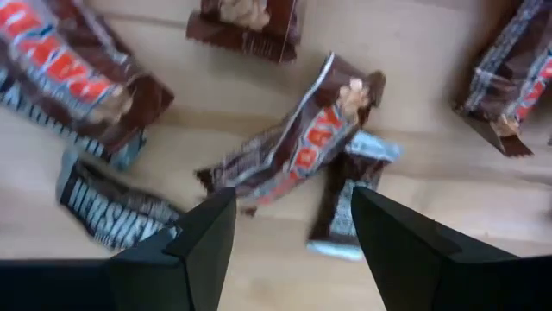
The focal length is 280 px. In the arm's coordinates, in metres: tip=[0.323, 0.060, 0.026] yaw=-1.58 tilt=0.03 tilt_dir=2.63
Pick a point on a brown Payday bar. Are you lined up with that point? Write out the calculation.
Brown Payday bar: at (285, 155)
Where the gripper would land: (300, 187)
Gap right in the picture ≈ -0.007 m
Gap up in the picture ≈ 0.016 m
Picture right, in the arm's axes = (cos(yaw), sin(yaw)) = (cos(-1.58), sin(-1.58)) = (-0.009, -1.000)
Picture up, in the arm's axes = (-sin(yaw), cos(yaw)) = (1.000, -0.009)
Move = gap right × picture right + gap up × picture up = -0.007 × (-0.009, -1.000) + 0.016 × (1.000, -0.009) = (0.016, 0.007) m
Target = tip + move = (0.323, 0.060) + (0.016, 0.007) = (0.339, 0.067) m
Distance to move = √(0.016² + 0.007²) = 0.017 m
Lined up (within 0.02 m)? 0.017 < 0.02, so yes
